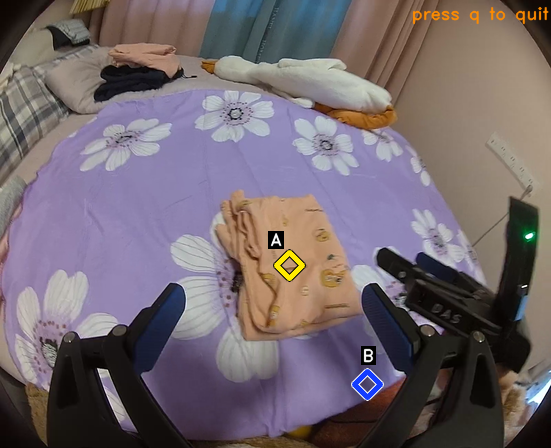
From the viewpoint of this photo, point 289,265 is 273 mm away.
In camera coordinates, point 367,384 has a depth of 207 mm.
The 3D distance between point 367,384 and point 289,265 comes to 206 mm.
